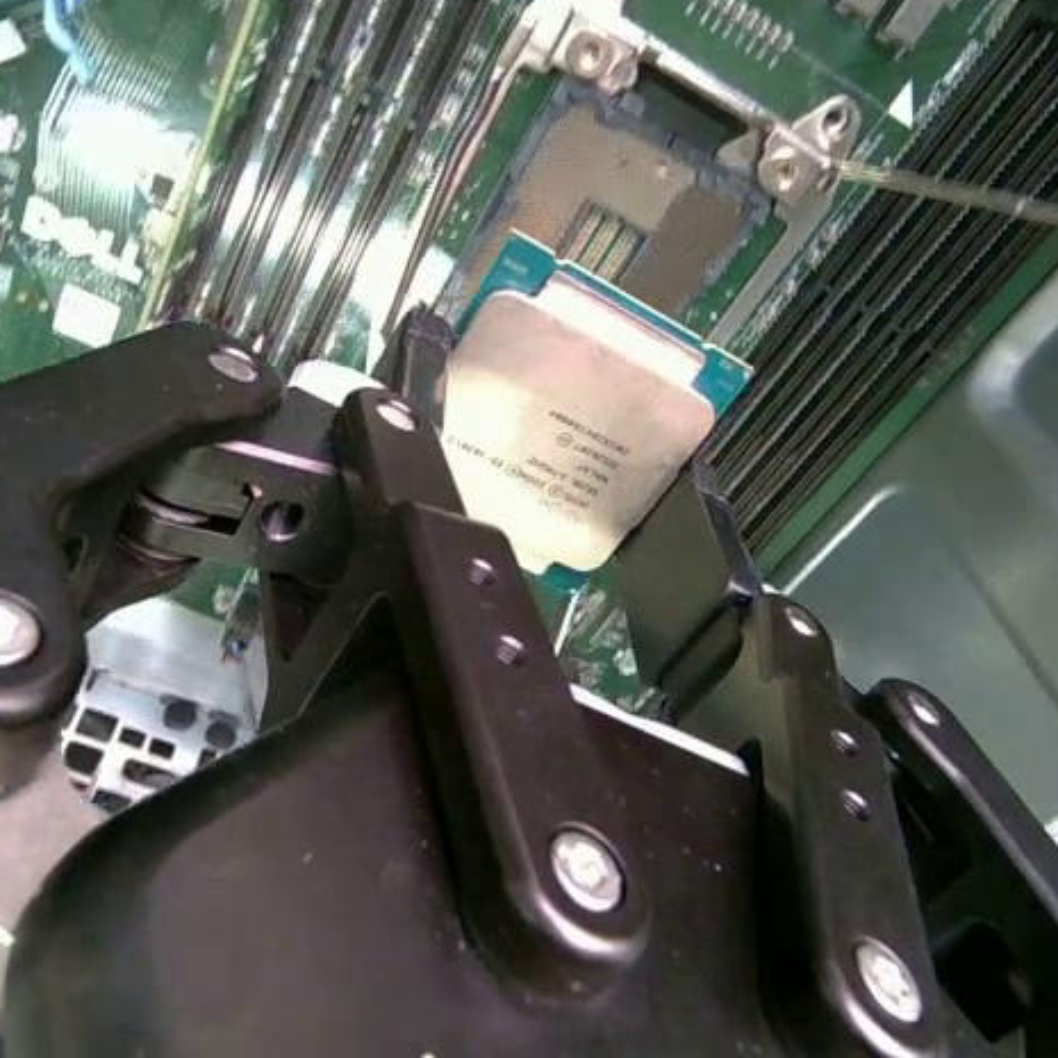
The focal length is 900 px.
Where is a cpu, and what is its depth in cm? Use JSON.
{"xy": [583, 431], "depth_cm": 14.5}
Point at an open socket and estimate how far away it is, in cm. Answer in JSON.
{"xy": [626, 192], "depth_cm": 18.6}
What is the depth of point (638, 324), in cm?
14.5
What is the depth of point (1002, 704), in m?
0.169
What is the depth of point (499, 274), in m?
0.140
